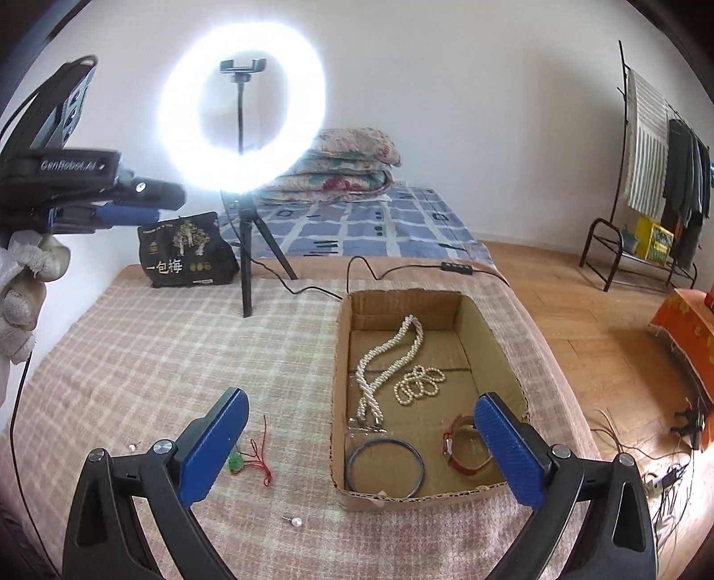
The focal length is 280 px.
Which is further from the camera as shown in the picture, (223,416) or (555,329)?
(555,329)

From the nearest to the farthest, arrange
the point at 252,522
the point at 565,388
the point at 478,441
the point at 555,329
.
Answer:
the point at 252,522, the point at 478,441, the point at 565,388, the point at 555,329

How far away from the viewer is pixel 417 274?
53.5cm

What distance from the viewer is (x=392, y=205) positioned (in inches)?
42.63

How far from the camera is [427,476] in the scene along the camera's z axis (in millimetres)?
213

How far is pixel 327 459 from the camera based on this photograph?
237 mm

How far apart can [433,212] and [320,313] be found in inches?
30.83

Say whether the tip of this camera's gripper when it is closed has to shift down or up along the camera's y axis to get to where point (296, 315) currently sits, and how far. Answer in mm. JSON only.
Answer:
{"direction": "up", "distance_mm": 28}

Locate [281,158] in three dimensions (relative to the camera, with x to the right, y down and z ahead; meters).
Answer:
(-0.110, -0.215, 0.336)

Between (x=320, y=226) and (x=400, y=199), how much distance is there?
0.514 meters

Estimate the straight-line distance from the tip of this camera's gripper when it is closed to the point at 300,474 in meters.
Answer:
0.160

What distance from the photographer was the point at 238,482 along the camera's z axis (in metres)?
0.208

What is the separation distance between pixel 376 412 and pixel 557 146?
1.911m

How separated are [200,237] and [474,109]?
155.1 centimetres

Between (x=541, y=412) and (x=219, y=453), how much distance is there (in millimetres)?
327

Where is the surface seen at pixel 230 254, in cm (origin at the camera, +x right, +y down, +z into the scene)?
(-26.7, -11.6, 51.5)

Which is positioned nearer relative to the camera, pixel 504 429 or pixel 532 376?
pixel 504 429

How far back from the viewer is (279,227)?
0.822 m

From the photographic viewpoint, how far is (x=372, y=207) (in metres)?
1.021

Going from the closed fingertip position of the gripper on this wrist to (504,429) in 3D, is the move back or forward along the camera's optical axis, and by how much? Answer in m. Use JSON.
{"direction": "back", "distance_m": 0.051}

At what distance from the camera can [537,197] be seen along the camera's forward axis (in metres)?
1.408

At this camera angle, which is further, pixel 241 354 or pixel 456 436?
pixel 241 354

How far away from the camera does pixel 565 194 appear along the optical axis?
4.414 feet

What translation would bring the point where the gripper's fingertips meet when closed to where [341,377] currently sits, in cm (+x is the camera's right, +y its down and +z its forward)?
(-1.9, 3.2, 14.3)

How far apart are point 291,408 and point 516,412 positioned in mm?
236

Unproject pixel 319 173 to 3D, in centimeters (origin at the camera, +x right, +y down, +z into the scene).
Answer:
(-16.6, -57.5, 104.5)

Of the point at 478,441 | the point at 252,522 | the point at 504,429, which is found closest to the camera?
the point at 504,429
